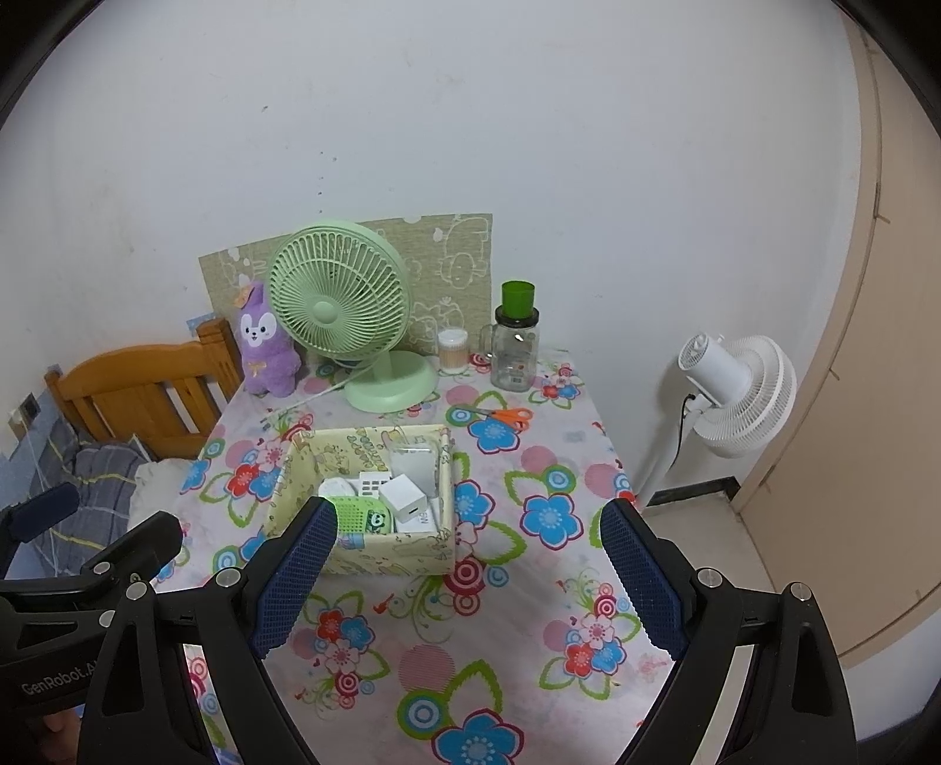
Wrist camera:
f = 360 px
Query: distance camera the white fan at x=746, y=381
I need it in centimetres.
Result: 59.6 cm.
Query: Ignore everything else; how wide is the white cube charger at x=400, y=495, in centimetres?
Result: 4.2 cm.
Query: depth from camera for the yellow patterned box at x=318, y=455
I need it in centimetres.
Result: 44.8 cm.
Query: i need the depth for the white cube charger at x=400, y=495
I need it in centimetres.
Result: 40.0 cm.
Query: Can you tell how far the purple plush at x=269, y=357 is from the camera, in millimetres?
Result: 606 mm.
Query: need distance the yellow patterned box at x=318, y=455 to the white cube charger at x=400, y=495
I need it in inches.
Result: 5.3 in.
